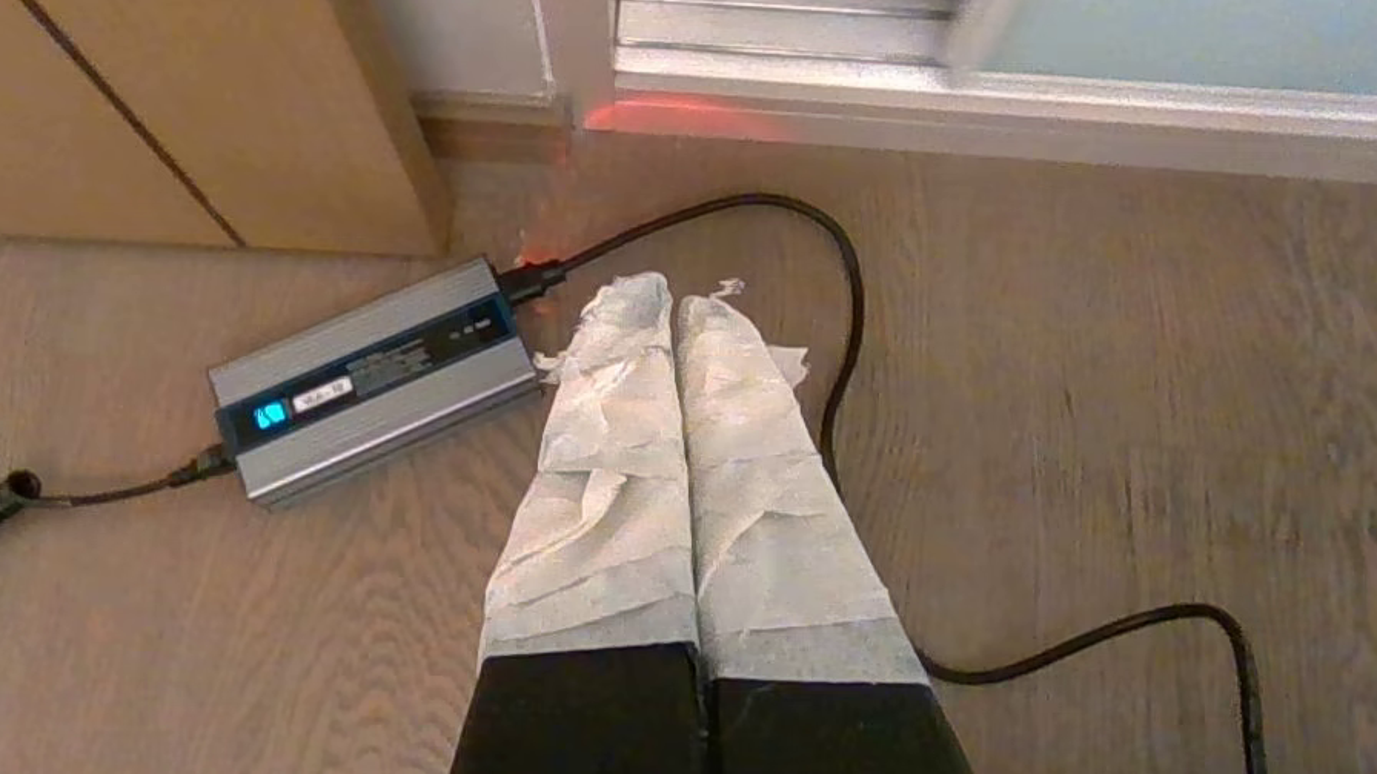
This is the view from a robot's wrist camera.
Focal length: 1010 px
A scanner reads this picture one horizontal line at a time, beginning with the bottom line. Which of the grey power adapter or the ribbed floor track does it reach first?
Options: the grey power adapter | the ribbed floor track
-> the grey power adapter
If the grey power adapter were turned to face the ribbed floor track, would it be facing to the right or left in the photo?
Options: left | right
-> right
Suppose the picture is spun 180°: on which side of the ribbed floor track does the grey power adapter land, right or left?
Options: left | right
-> right
